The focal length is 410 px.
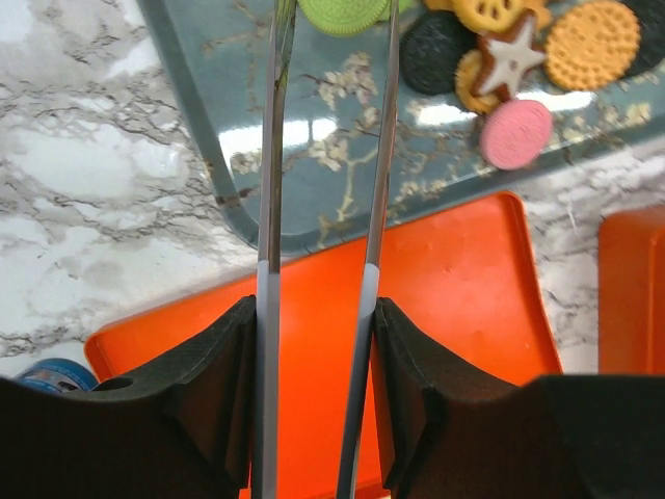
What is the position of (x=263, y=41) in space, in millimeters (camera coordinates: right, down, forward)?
(-45, -132, 251)

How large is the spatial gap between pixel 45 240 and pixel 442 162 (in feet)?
0.917

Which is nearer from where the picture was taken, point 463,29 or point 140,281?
point 463,29

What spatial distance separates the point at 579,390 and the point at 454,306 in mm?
273

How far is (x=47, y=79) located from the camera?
0.851ft

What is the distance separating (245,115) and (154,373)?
21.6cm

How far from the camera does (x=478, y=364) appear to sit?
0.307 meters

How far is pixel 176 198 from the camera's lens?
0.911 ft

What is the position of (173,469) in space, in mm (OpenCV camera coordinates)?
(-27, 36, 67)

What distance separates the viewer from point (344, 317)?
11.72 inches

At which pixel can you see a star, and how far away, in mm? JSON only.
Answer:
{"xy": [517, 55], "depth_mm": 223}

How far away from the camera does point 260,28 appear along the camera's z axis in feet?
0.818

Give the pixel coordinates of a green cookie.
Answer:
(344, 14)

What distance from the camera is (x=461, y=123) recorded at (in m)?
0.263

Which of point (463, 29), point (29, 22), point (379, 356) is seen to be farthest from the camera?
point (29, 22)

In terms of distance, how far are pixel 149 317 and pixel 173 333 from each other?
2.0 cm

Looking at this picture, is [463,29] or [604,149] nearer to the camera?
[463,29]

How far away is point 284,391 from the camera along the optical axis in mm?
311

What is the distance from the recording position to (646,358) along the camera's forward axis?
0.257m
